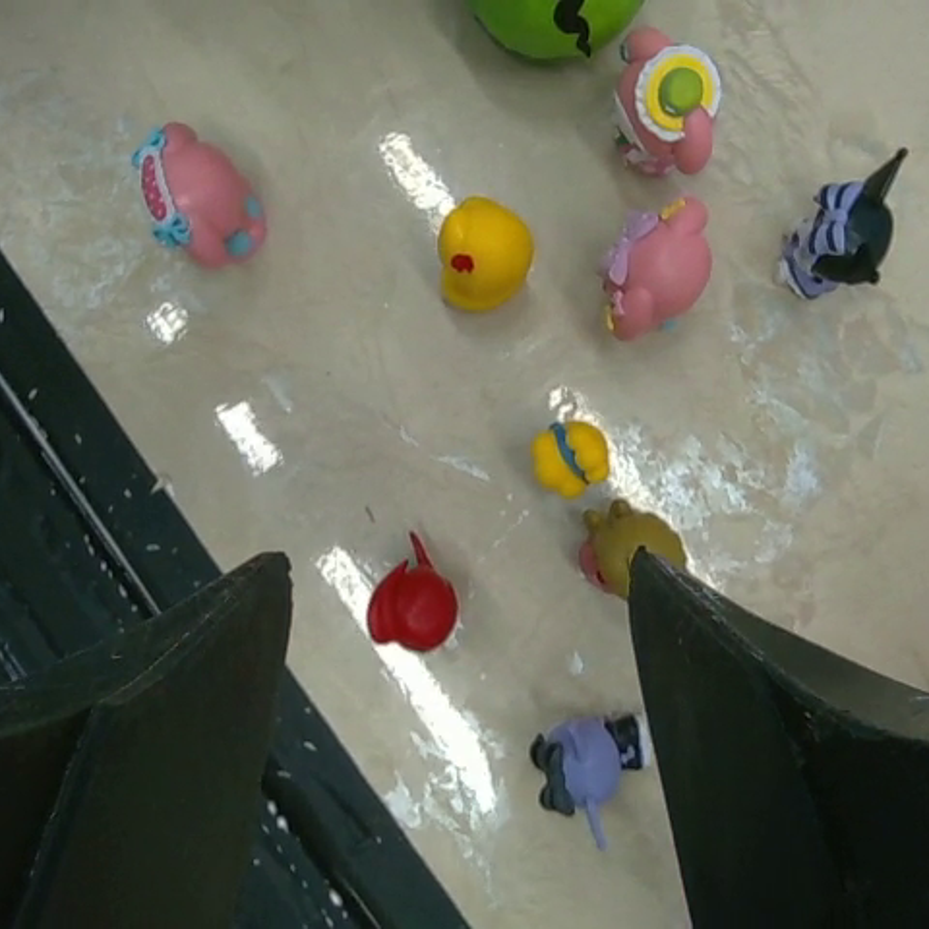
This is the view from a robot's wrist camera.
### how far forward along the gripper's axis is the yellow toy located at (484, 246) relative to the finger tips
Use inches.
6.7 in forward.

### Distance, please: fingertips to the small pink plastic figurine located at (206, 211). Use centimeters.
21.4 cm from the fingertips.

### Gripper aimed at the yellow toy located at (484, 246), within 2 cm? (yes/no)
No.

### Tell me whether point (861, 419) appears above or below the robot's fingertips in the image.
Point (861, 419) appears above the robot's fingertips in the image.

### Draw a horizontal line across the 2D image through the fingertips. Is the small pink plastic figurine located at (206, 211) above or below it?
The small pink plastic figurine located at (206, 211) appears above the fingertips in the 2D image.

